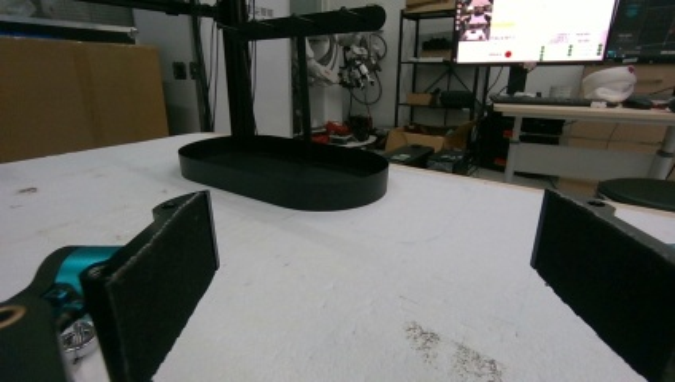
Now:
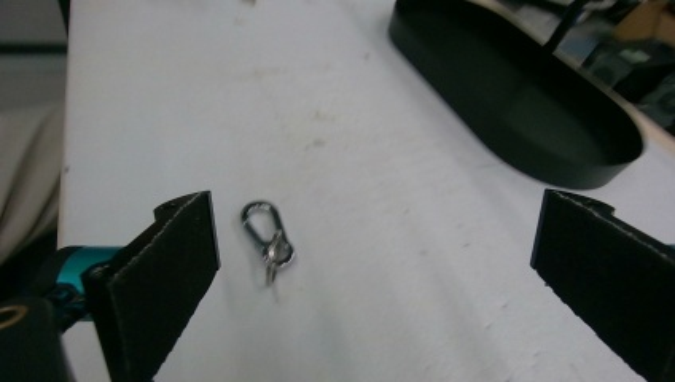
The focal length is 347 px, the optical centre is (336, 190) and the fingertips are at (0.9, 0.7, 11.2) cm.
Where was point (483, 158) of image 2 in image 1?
[285, 213]
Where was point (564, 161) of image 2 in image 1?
[340, 187]
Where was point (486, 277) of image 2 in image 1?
[311, 276]
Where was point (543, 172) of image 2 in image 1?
[335, 202]
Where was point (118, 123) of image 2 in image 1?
out of view
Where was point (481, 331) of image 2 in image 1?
[319, 310]
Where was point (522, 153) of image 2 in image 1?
[311, 196]
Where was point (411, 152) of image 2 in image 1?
[220, 229]
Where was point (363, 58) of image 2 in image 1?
[162, 192]
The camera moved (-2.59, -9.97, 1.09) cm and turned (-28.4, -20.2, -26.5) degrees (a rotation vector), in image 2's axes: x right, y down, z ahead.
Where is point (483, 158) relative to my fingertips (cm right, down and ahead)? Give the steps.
In image 1: (285, 213)
Lens distortion: small
Corrected for the turn = (285, 213) rotated by (28.4, 20.2, 26.5) degrees = (446, 37)
Disparity in y = 37 - 158 = -121 px
Pixels from centre = 37 - 190 = -153 px
Depth = (focal length * move down - pixels from centre * move ahead) / disparity = (347 * (-9.97) - (-153) * 1.09) / (-121) = (-3459.59 - (-166.77)) / (-121) = -3292.82 / (-121) = 27.2 cm
Right of the camera = (x - centre x) * depth / focal length = (483 - 336) * 27.2 / 347 = 11.5 cm
Down from the camera = (y - centre y) * depth / focal length = (158 - 190) * 27.2 / 347 = -2.5 cm
Offset = (right, down, depth) - fingertips = (11.5, -2.5, 27.2) - (0.9, 0.7, 11.2) = (10.6, -3.2, 16.0) cm
Between the fingers? no
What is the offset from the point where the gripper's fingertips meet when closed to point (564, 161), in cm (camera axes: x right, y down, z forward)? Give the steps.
In image 1: (340, 187)
Lens distortion: small
Corrected for the turn = (340, 187) rotated by (28.4, 20.2, 26.5) degrees = (523, 32)
Disparity in y = 32 - 161 = -129 px
Pixels from centre = 32 - 190 = -158 px
Depth = (focal length * move down - pixels from centre * move ahead) / disparity = (347 * (-9.97) - (-158) * 1.09) / (-129) = (-3459.59 - (-172.22)) / (-129) = -3287.37 / (-129) = 25.5 cm
Right of the camera ≈ 16.9 cm
Down from the camera ≈ -2.2 cm
Offset = (right, down, depth) - fingertips = (16.9, -2.2, 25.5) - (0.9, 0.7, 11.2) = (16.0, -2.9, 14.3) cm
Between the fingers? no
